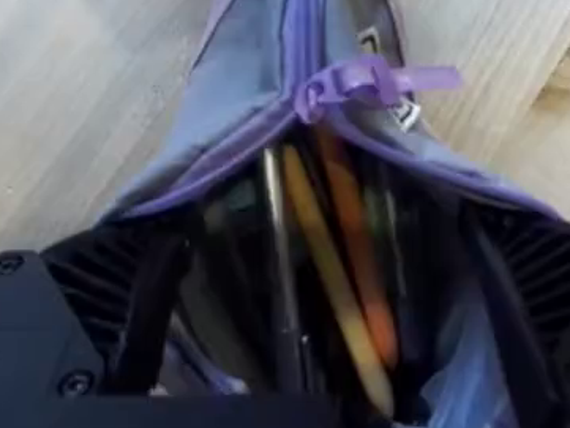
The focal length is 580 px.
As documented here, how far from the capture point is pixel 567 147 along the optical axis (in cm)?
26.9

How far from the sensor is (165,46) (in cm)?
25.1

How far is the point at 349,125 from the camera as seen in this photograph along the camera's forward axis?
0.189 metres

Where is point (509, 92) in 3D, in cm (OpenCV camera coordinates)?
(10.6, -5.8, 26.5)

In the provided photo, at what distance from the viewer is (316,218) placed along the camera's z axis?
0.215 m

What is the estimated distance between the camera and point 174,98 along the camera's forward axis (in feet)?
0.825

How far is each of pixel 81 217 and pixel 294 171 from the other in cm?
9.9

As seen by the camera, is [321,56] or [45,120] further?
[45,120]

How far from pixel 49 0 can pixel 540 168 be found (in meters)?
0.232

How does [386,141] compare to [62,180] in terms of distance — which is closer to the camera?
[386,141]

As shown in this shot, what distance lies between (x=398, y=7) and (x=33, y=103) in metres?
0.164

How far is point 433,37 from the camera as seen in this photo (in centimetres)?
26.2

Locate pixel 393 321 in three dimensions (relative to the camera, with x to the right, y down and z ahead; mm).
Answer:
(42, 41, 223)

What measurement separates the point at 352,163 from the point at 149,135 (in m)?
0.095

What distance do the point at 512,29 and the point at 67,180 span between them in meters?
0.213

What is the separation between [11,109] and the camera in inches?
9.68

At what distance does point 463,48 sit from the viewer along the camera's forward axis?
10.35 inches

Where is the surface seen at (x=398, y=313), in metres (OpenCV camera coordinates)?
(0.044, 0.038, 0.223)

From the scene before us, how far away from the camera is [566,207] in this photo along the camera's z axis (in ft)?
0.883

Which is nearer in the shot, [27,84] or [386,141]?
[386,141]

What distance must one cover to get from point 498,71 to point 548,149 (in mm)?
44
